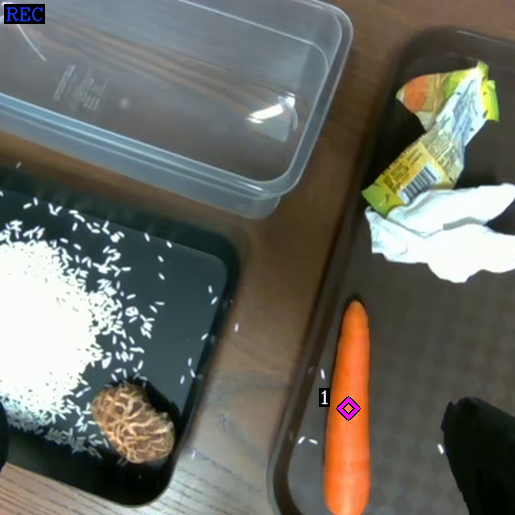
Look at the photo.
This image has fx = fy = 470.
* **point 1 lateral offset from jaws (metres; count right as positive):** 0.08
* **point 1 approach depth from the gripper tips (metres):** 0.17
